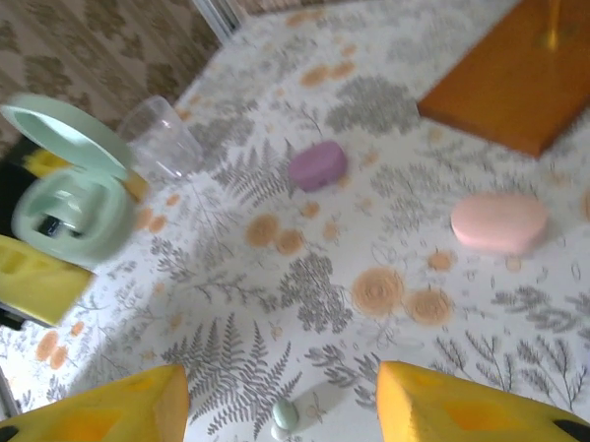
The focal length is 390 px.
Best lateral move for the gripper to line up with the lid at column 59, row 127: left.
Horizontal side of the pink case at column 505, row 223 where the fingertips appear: left
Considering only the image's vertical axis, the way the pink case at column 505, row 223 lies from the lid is down.
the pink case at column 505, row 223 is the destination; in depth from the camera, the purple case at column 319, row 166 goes closer
